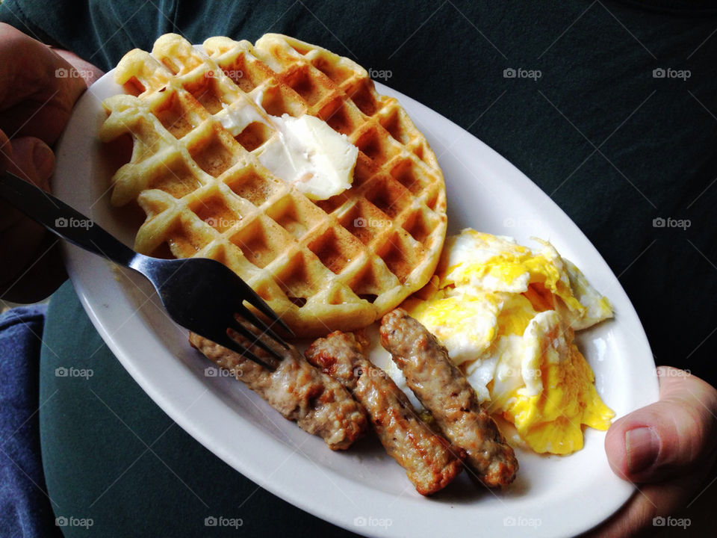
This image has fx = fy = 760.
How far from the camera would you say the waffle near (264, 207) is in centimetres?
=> 31.4
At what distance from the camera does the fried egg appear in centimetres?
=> 31.8
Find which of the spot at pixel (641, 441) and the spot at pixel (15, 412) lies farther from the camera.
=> spot at pixel (15, 412)
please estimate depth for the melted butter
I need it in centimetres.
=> 32.8
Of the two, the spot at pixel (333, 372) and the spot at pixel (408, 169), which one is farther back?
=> spot at pixel (408, 169)
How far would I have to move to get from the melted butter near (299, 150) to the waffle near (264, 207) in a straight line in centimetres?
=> 3.2
